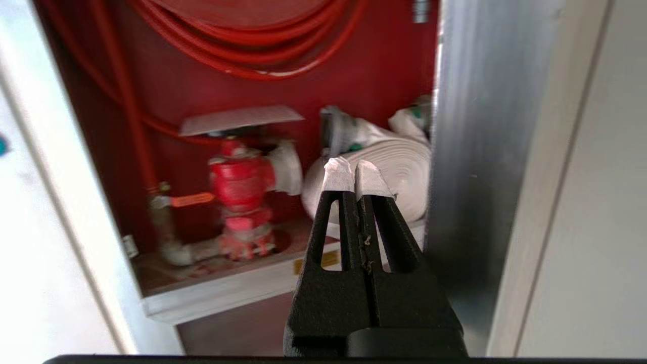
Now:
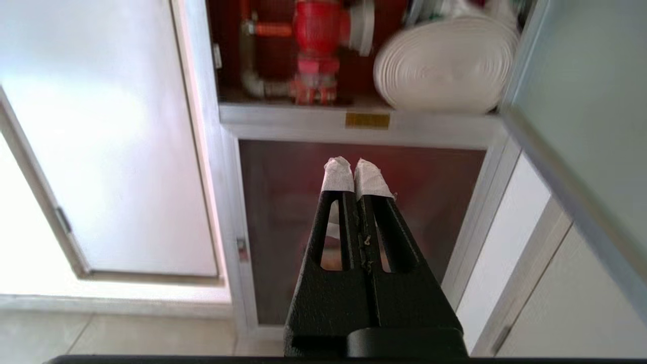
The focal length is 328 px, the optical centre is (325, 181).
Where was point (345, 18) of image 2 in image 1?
[268, 167]
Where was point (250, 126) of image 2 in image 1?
[186, 307]
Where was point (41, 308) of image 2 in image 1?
out of view
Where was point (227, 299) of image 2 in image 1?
out of view
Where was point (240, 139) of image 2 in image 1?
[177, 325]
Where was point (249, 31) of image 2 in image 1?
[162, 204]
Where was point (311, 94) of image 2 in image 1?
[248, 250]
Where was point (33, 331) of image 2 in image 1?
out of view
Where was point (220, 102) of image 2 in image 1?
[144, 294]
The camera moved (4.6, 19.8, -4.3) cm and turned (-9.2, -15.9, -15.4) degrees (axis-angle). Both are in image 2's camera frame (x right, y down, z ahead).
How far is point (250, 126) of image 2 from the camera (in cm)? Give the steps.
Match in image 1: (186, 307)
Lens distortion: small
Corrected for the turn = (186, 307) rotated by (9.2, 15.9, 15.4) degrees = (269, 218)
Shift in y = 218 - 126 = 92 px
Pixels from centre = 218 - 181 = 37 px
Depth = (focal length × move down - pixels from centre × move ahead) / shift = (328 × 19.8 - 37 × (-4.3)) / 92 = (6494.4 - (-159.1)) / 92 = 6653.5 / 92 = 72.3 cm
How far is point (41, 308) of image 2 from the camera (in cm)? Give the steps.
Match in image 1: out of view, so can't triangulate
Depth by eye ≈ 130.8 cm
